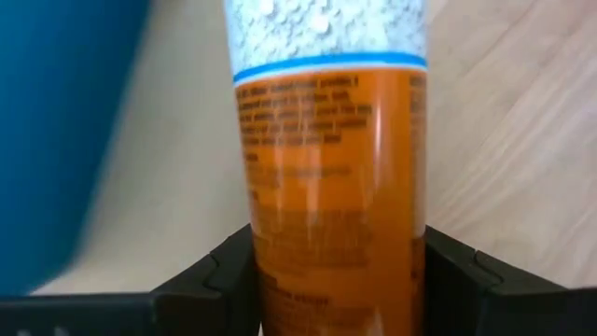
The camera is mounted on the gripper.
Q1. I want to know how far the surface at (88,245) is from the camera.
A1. 13.6cm

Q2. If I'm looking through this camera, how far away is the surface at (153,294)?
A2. 3.6cm

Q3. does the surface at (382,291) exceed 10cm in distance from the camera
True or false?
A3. false

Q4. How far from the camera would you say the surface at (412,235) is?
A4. 6.6cm

